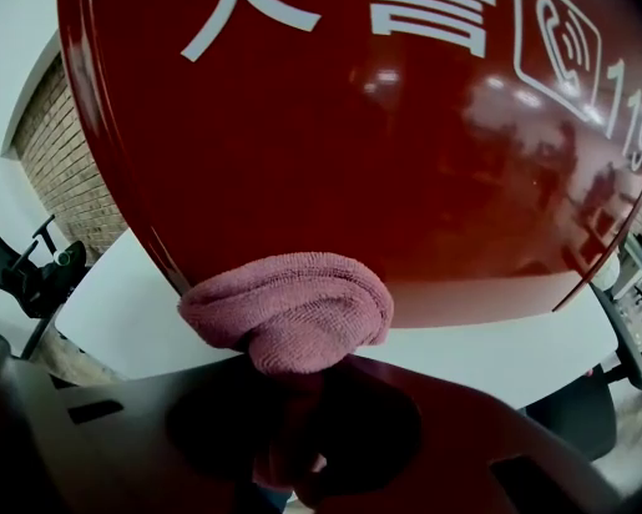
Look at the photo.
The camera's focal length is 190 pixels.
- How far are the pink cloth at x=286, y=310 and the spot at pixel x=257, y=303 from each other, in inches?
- 0.6 in
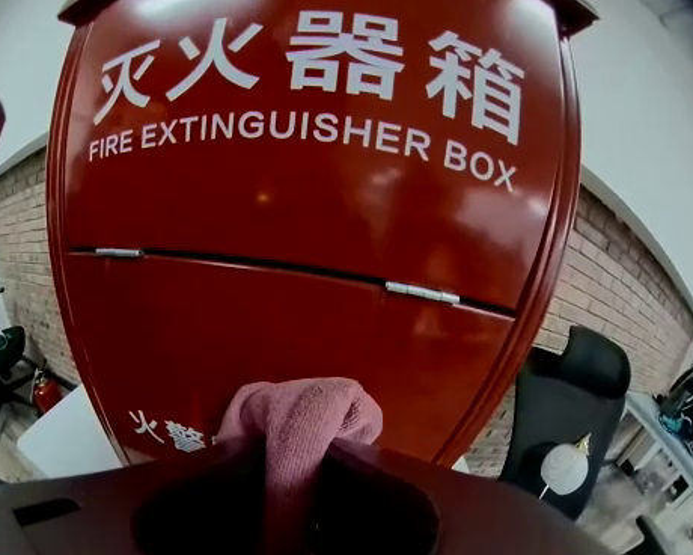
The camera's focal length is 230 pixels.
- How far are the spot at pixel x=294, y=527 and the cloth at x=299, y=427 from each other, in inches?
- 2.0 in
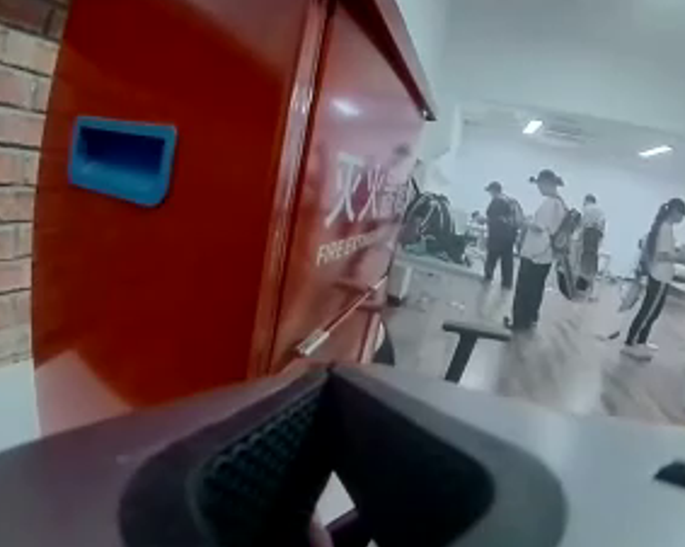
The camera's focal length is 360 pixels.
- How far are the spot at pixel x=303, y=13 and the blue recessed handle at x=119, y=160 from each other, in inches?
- 4.5 in
